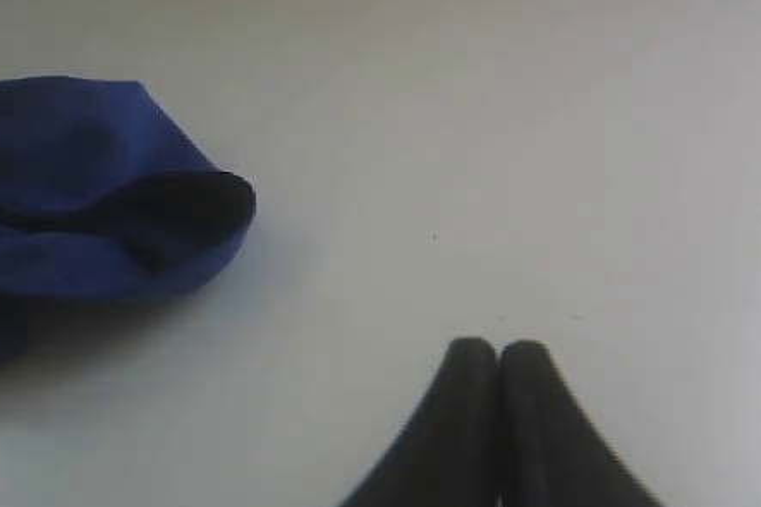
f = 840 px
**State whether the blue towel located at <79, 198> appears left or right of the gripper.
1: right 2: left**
2: left

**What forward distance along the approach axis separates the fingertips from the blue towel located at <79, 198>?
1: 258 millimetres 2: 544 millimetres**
1: 258 millimetres

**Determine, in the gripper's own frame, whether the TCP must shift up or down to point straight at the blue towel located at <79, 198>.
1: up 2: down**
2: down

